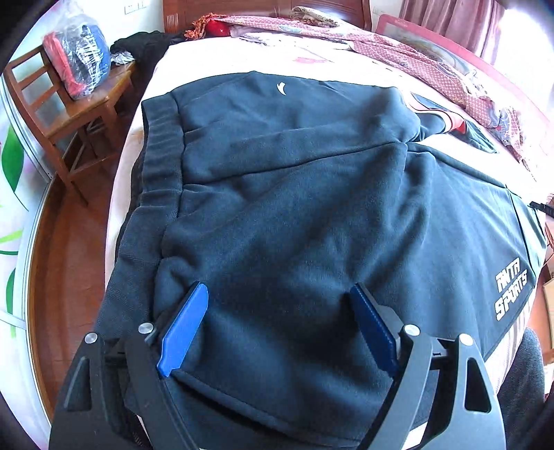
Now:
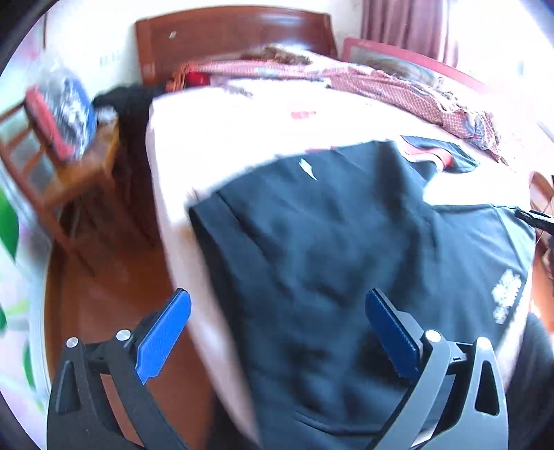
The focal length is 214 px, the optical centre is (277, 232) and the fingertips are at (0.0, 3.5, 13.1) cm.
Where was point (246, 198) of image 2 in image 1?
[194, 97]
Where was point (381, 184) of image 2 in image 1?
[365, 111]
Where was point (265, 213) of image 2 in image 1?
[207, 110]
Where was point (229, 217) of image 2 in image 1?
[171, 112]
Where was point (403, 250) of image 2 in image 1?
[364, 160]
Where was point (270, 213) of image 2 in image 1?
[214, 112]
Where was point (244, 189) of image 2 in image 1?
[195, 89]
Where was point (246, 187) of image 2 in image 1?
[199, 87]
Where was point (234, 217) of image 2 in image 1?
[177, 112]
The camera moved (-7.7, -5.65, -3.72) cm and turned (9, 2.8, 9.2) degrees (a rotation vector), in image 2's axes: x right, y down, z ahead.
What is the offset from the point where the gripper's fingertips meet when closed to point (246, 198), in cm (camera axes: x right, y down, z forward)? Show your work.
In image 1: (194, 97)
Lens distortion: too large to triangulate
Estimated depth ~ 22.7 cm
Right of the camera = (x - centre x) * depth / focal length = (246 - 277) * 22.7 / 214 = -3.3 cm
Down from the camera = (y - centre y) * depth / focal length = (198 - 232) * 22.7 / 214 = -3.6 cm
Offset = (right, down, depth) - fingertips = (-3.3, -3.6, 22.7) - (0.0, 3.5, 13.1) = (-3.3, -7.1, 9.6) cm
Between the fingers? no
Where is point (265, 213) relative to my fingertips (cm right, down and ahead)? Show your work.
In image 1: (207, 110)
Lens distortion: too large to triangulate
Estimated depth ~ 21.8 cm
Right of the camera = (x - centre x) * depth / focal length = (265 - 277) * 21.8 / 214 = -1.2 cm
Down from the camera = (y - centre y) * depth / focal length = (213 - 232) * 21.8 / 214 = -1.9 cm
Offset = (right, down, depth) - fingertips = (-1.2, -1.9, 21.8) - (0.0, 3.5, 13.1) = (-1.2, -5.4, 8.7) cm
Between the fingers? no
